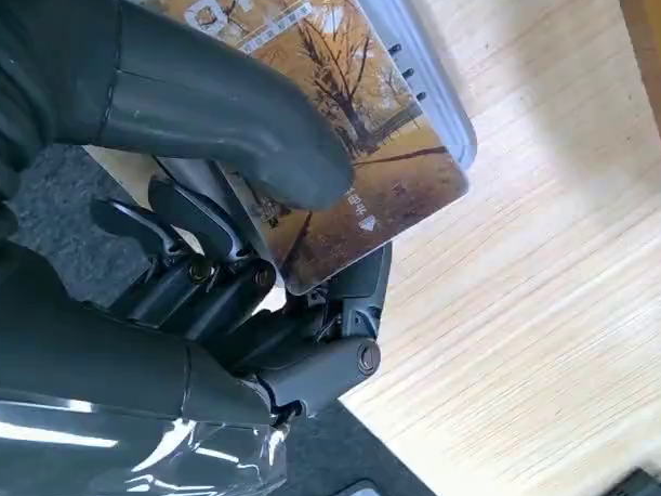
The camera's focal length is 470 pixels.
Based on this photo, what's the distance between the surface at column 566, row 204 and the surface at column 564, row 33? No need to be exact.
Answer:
It's about 7 cm.
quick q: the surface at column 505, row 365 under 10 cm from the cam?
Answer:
no
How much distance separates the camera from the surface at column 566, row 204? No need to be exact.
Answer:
That's 20 cm.
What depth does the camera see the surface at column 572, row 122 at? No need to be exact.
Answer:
19 cm.
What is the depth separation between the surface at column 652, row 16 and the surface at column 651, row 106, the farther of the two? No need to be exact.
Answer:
Around 3 cm deeper.
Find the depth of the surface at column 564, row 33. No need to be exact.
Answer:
17 cm, roughly.
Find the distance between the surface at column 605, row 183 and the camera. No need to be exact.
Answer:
The camera is 20 cm from the surface at column 605, row 183.
